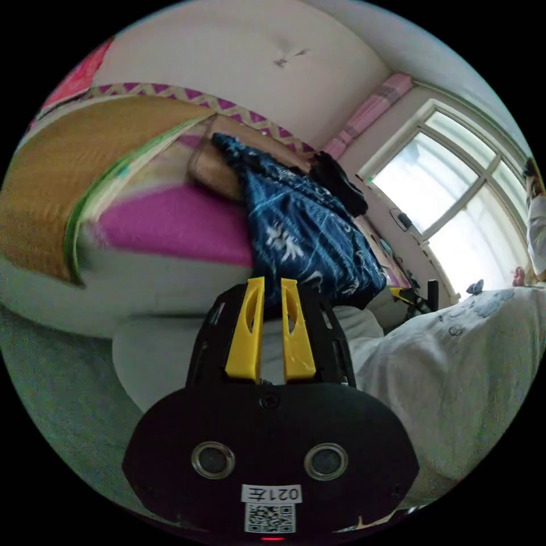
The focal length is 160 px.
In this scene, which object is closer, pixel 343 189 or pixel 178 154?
pixel 178 154

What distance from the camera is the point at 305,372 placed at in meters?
0.061

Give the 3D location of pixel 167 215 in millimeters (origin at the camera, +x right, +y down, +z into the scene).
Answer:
(-122, -70, 150)

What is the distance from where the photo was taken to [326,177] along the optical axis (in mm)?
733

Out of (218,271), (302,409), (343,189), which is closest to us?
(302,409)

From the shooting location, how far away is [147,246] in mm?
123

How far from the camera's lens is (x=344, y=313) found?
1.712ft

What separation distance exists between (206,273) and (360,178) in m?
2.023

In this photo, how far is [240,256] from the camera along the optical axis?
18.5 cm

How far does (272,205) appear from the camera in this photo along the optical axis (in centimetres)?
27.0

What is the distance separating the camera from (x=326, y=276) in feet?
0.922

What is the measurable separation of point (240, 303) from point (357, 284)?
13.31 inches

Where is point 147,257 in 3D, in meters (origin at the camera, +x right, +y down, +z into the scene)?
(-0.125, -0.020, 0.126)

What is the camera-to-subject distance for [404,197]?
1216 mm

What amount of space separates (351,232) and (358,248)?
0.278 feet

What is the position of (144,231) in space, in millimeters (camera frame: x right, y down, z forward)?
(-130, -47, 124)

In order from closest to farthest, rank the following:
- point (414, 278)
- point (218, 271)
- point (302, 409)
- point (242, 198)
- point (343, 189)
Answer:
point (302, 409)
point (218, 271)
point (242, 198)
point (343, 189)
point (414, 278)

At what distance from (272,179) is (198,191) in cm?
21.7

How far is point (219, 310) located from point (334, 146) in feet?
7.685

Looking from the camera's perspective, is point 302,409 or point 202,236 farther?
point 202,236

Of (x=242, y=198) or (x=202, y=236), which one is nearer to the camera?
(x=202, y=236)

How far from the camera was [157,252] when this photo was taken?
0.130 metres

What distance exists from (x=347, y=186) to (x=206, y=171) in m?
0.773
